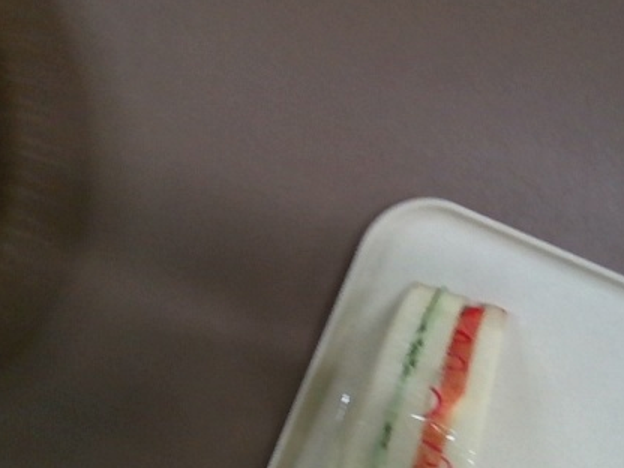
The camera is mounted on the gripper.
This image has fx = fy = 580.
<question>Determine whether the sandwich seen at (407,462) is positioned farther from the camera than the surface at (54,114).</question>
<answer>no</answer>
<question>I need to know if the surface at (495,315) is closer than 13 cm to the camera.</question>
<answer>no</answer>
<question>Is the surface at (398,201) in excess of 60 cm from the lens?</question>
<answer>no</answer>
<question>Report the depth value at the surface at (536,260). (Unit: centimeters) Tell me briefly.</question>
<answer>It's about 27.8 cm away.</answer>
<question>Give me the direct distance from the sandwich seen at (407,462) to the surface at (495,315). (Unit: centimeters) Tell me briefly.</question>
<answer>9.2 cm</answer>
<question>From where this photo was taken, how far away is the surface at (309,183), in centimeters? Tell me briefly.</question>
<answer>Depth: 30.1 cm.</answer>
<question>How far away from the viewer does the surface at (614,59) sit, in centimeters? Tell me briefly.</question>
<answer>About 27.2 cm from the camera.</answer>
